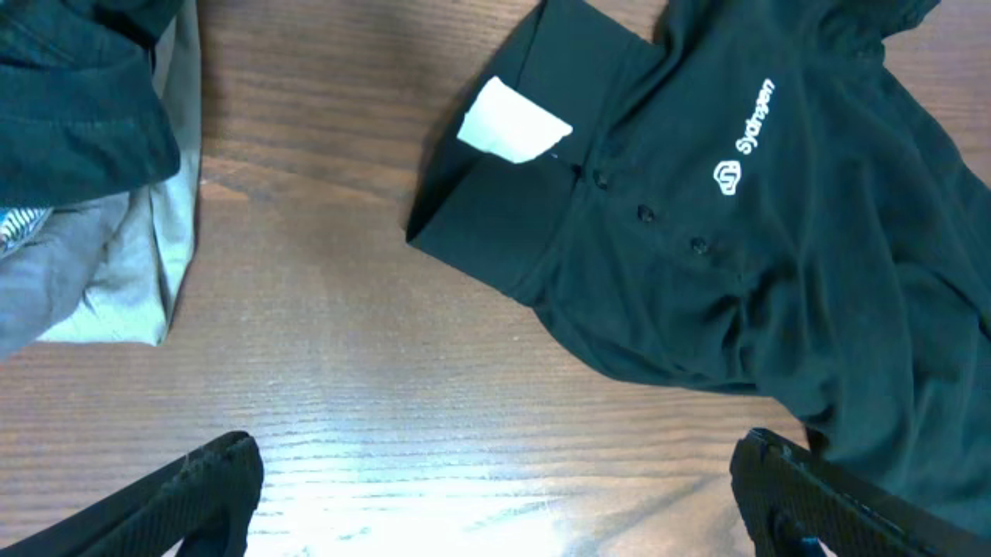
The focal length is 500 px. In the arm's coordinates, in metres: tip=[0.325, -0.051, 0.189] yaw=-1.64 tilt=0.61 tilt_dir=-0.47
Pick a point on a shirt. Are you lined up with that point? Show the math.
Shirt: pixel (737, 240)
Spot straight below the gripper: (403, 372)
Gap right in the image ≈ 0.224 m
Gap up in the image ≈ 0.087 m
Image right, in the arm's axes = (cos(yaw), sin(yaw)) = (cos(-1.64), sin(-1.64)) = (-0.069, -0.998)
Image up, in the arm's axes = (-sin(yaw), cos(yaw)) = (0.998, -0.069)
Move = gap right × image right + gap up × image up = 0.224 × (-0.069, -0.998) + 0.087 × (0.998, -0.069) = (0.071, -0.230) m
New position = tip + move = (0.325, -0.051) + (0.071, -0.230) = (0.396, -0.281) m
Distance to move = √(0.071² + (-0.230)²) = 0.241 m
Lined up (within 0.02 m)? 0.241 ≥ 0.02, so no
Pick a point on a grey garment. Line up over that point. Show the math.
Grey garment: pixel (47, 271)
Spot straight below the gripper: (403, 372)
Gap right in the image ≈ -0.148 m
Gap up in the image ≈ 0.046 m
Image right, in the arm's axes = (cos(yaw), sin(yaw)) = (cos(-1.64), sin(-1.64)) = (-0.069, -0.998)
Image up, in the arm's axes = (-sin(yaw), cos(yaw)) = (0.998, -0.069)
Move = gap right × image right + gap up × image up = -0.148 × (-0.069, -0.998) + 0.046 × (0.998, -0.069) = (0.056, 0.145) m
New position = tip + move = (0.325, -0.051) + (0.056, 0.145) = (0.381, 0.094) m
Distance to move = √(0.056² + 0.145²) = 0.155 m
Already lined up (within 0.02 m)? 0.155 ≥ 0.02, so no
